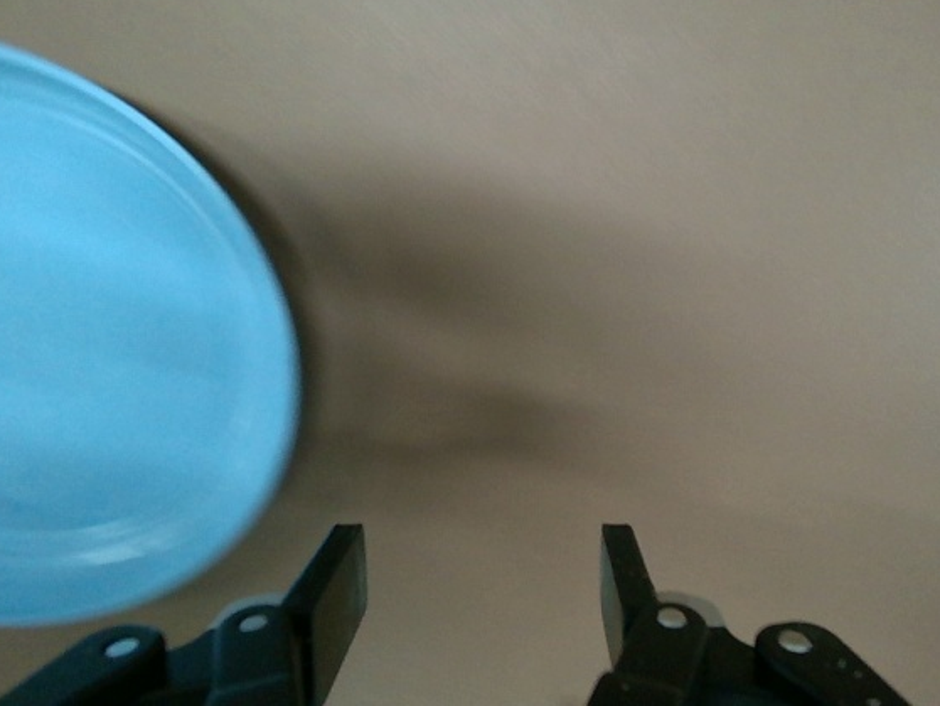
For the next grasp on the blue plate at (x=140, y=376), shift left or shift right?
left
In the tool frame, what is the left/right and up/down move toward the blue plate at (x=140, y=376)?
12.8 cm to the left / 3.2 cm up
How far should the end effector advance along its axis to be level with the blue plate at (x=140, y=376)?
7.3 cm
